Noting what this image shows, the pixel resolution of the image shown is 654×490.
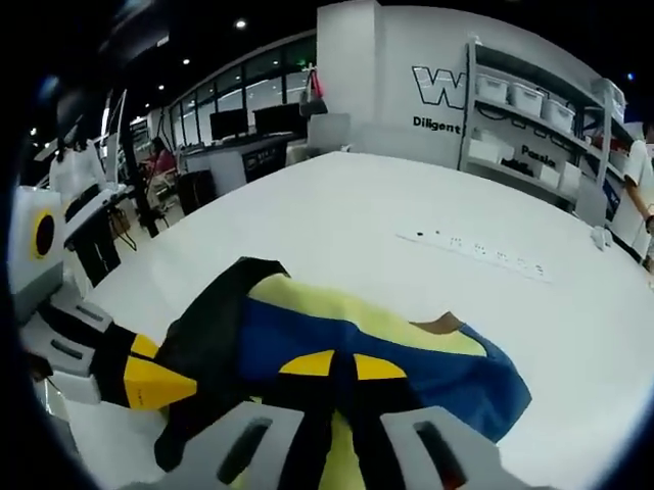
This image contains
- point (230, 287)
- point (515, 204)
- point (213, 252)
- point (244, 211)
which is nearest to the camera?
point (230, 287)

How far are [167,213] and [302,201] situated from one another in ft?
10.734

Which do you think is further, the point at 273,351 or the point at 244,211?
the point at 244,211

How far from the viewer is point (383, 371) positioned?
3.35 inches

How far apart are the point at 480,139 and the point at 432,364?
2.151 meters

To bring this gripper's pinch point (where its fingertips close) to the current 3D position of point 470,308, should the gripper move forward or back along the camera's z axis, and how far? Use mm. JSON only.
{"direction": "forward", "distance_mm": 73}

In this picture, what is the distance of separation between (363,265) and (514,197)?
65.7 cm

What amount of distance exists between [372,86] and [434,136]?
1.547 m

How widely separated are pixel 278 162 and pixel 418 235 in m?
2.088

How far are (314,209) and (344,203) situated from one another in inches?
2.52

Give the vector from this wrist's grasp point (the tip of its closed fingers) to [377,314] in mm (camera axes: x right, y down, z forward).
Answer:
(14, -17, 8)

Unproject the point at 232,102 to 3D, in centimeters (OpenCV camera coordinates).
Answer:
(-211.7, -304.8, 308.2)

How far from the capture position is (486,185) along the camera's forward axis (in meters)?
0.601

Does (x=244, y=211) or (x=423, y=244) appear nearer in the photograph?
(x=423, y=244)

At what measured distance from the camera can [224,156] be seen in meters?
1.699

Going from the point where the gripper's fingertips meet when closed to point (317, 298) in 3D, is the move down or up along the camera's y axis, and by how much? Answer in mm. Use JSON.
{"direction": "up", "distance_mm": 27}

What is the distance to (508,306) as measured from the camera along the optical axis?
7.73 inches

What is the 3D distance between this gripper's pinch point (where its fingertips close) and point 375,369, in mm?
41

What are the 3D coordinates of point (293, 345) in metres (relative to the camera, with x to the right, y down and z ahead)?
(-0.029, 0.058, 0.130)

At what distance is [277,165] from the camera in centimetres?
204.0

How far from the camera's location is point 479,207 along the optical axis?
42.6 centimetres

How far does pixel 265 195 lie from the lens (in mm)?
471

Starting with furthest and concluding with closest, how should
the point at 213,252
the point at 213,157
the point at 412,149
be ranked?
the point at 213,157, the point at 412,149, the point at 213,252

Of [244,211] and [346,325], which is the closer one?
[346,325]

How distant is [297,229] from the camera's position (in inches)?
13.31

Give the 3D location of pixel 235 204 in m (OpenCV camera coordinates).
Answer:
(-0.235, -0.117, 0.441)

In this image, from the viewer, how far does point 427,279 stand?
242 mm
